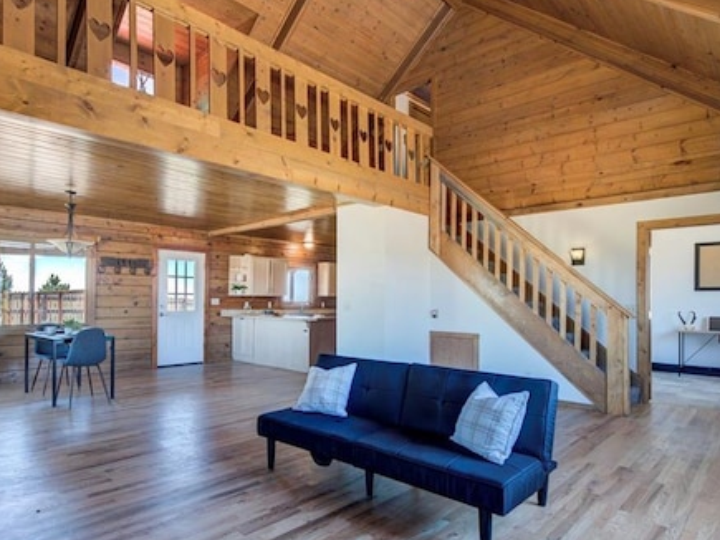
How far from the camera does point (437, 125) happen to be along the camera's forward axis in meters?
7.35

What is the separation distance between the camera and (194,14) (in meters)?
3.65

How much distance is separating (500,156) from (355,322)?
299 cm

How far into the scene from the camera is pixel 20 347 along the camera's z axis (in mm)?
6172

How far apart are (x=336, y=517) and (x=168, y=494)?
1058 mm

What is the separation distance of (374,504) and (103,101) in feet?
10.1

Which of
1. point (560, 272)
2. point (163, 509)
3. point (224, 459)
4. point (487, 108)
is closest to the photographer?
point (163, 509)

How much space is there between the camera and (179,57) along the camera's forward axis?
6097 millimetres

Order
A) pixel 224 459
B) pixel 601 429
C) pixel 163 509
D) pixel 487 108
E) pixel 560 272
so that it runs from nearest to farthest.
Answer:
pixel 163 509 → pixel 224 459 → pixel 601 429 → pixel 560 272 → pixel 487 108

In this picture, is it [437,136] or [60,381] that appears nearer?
[60,381]

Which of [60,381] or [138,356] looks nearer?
[60,381]

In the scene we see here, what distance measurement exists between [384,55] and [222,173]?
405 cm

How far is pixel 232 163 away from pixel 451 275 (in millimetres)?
3256

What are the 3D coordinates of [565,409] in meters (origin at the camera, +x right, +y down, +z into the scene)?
(2.13, 1.49, 5.25)

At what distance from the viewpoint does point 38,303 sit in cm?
641

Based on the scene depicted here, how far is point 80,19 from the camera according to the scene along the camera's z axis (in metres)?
4.71

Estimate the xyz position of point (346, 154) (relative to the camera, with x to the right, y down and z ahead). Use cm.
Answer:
(-17, -120, 517)

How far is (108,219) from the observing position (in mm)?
7123

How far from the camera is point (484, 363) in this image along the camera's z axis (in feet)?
19.0

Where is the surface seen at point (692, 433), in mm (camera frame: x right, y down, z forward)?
(2927, 1469, 4571)

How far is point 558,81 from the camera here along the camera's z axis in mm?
6353

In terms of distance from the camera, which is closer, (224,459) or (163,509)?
(163,509)

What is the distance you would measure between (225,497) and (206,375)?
4.52m
